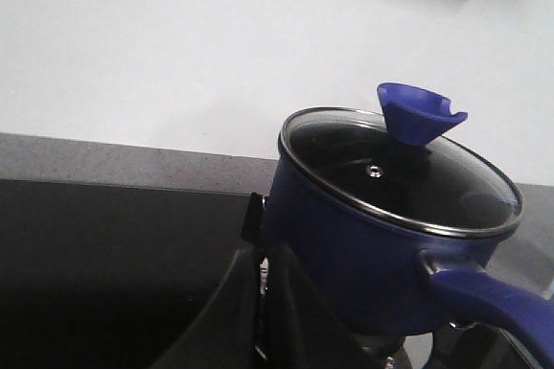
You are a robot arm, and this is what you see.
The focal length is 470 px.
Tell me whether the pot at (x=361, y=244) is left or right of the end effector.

right

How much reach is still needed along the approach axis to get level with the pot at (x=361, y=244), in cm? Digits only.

13.8

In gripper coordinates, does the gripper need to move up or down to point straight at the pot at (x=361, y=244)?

down

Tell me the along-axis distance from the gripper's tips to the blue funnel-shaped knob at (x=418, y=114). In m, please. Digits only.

0.177

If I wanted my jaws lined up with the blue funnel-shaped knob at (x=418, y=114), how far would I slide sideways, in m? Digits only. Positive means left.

-0.095

